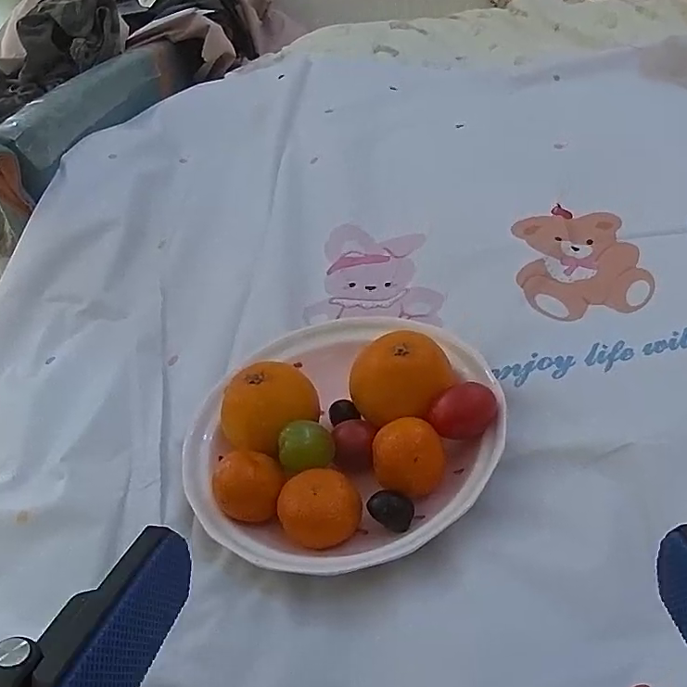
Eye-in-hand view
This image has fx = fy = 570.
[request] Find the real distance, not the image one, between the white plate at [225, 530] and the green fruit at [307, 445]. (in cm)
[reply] 6.6 centimetres.
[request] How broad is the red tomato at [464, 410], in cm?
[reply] 3.7 centimetres.
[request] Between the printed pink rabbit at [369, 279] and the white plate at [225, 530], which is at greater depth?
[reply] The printed pink rabbit.
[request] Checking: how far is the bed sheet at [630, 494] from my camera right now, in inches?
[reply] 11.2 inches.
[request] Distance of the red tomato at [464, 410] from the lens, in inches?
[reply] 12.4 inches.
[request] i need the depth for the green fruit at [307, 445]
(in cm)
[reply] 30.9 centimetres.
